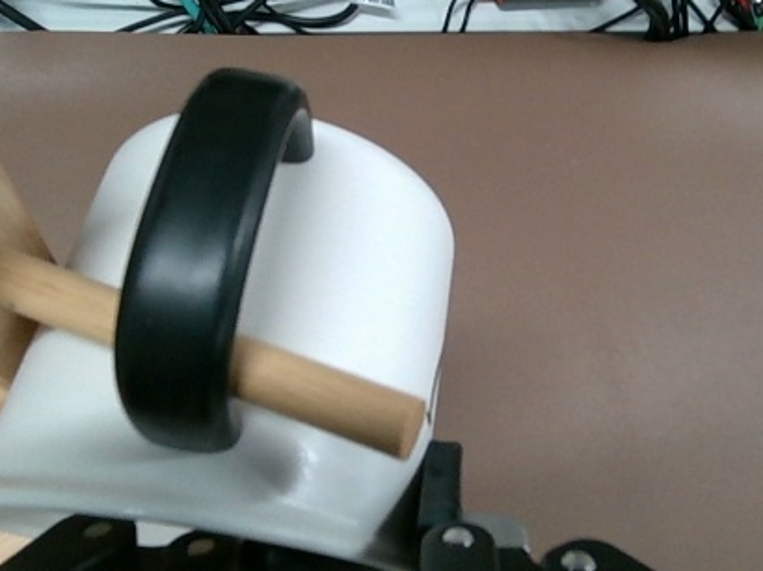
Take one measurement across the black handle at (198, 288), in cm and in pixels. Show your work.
Real size ≈ 5.4 cm
Edge pixels: (159, 441), (255, 74)
Size in the image = √((255 − 159)² + (441 − 74)²) = 379 px
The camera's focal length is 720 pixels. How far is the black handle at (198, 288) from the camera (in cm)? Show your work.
Depth = focal length × real size / size in the image = 720 × 5.4 / 379 = 10.3 cm
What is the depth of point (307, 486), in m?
0.110
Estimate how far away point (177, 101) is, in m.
0.470
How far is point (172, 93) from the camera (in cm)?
47.1
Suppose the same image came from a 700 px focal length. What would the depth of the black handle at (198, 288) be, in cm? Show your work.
Depth = focal length × real size / size in the image = 700 × 5.4 / 379 = 10.0 cm
